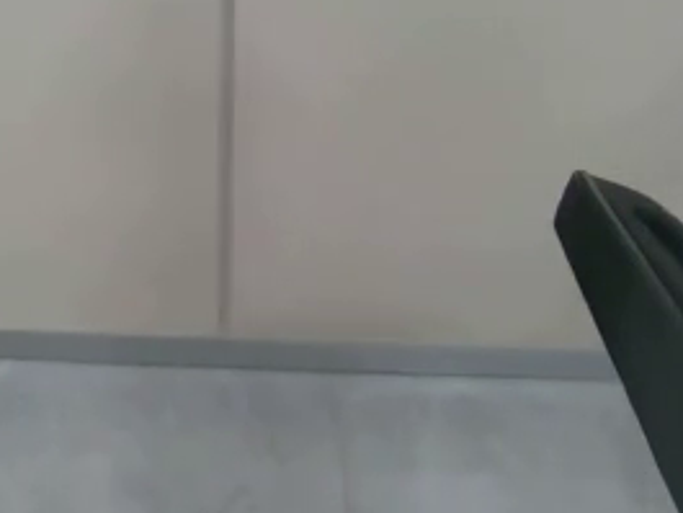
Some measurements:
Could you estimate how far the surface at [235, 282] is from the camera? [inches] 28.9 inches
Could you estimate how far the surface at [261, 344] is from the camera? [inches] 33.9 inches
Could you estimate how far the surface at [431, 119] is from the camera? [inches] 24.8 inches
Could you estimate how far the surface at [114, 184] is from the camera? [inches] 25.5 inches
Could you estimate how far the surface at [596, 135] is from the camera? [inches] 25.7 inches
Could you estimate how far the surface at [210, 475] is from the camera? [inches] 31.3 inches
